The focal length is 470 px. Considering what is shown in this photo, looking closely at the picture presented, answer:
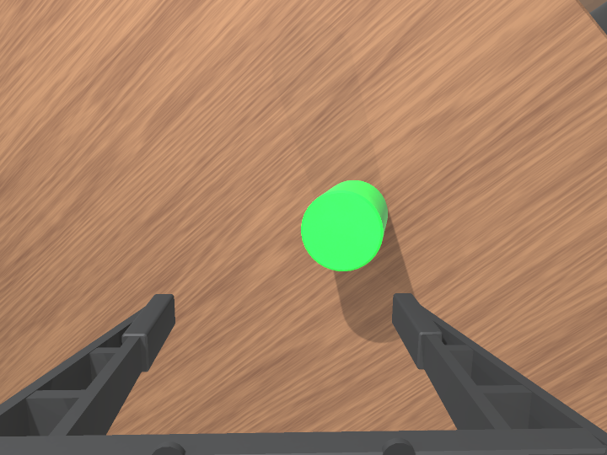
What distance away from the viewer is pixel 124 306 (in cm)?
34.5

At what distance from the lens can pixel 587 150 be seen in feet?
0.859

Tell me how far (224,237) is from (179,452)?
0.831ft

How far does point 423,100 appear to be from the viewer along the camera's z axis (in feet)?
0.902

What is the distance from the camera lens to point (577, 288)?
27.6cm

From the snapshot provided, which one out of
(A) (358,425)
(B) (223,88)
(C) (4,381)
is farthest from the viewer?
(C) (4,381)

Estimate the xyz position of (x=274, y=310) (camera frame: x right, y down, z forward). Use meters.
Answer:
(-0.020, 0.056, 0.320)

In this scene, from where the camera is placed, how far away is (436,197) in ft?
0.931

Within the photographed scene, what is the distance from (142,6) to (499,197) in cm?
25.1

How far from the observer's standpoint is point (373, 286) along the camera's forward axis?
30.2 cm

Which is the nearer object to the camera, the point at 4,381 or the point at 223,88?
the point at 223,88

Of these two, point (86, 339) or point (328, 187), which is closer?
point (328, 187)

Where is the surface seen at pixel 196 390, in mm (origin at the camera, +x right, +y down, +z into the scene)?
(-79, 119, 345)

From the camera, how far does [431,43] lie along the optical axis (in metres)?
0.268

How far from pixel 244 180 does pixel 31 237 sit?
0.569 feet

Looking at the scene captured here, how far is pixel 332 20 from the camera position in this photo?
0.910 ft

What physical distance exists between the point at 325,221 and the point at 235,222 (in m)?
0.094
